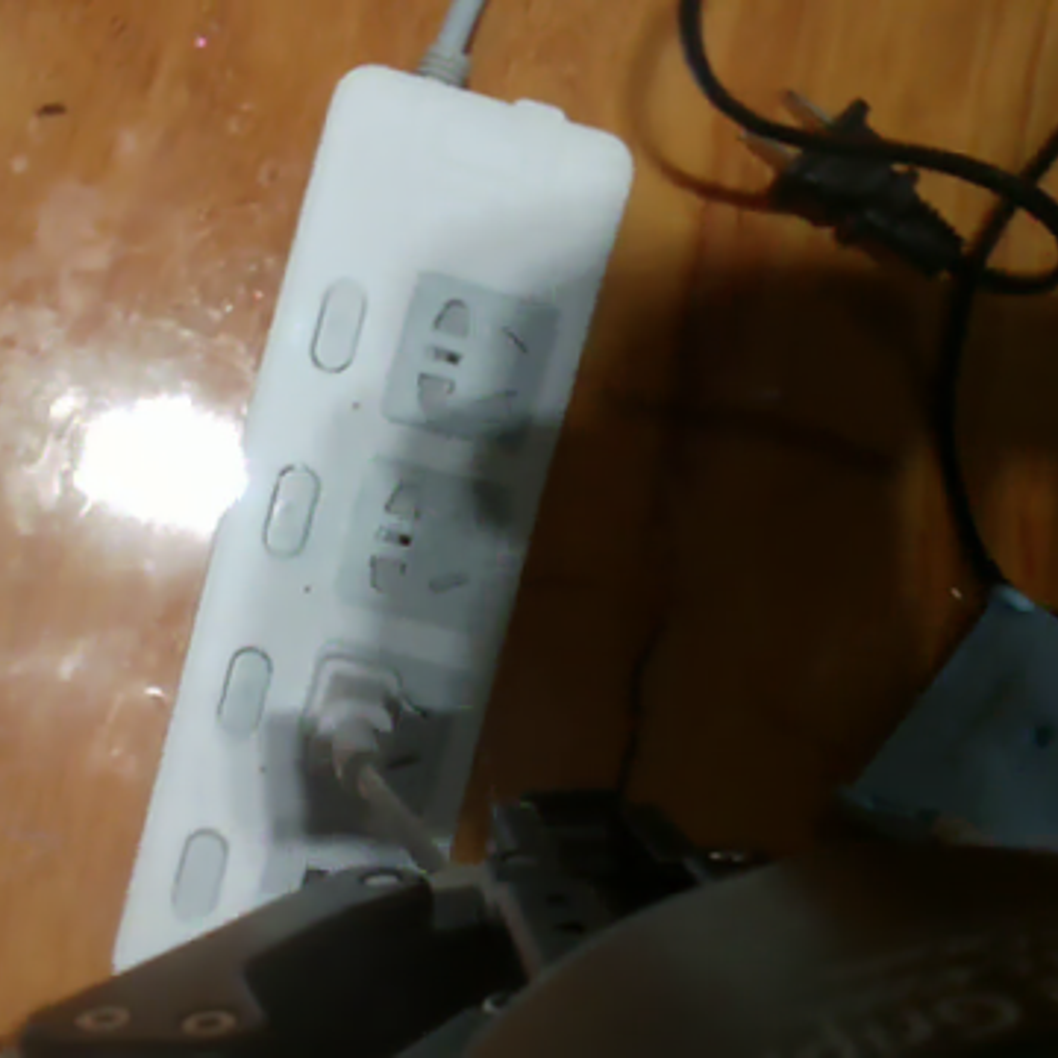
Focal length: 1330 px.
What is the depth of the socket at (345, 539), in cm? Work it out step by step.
Real size ≈ 6.7 cm
Opposite edges: (230, 509), (516, 585)
Size in the image = √((516 − 230)² + (585 − 509)²) = 296 px
Depth = focal length × real size ÷ size in the image = 1330 × 6.7 ÷ 296 = 30.1 cm
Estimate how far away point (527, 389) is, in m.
0.298
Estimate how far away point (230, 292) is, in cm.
32.5
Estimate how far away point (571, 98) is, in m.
0.327
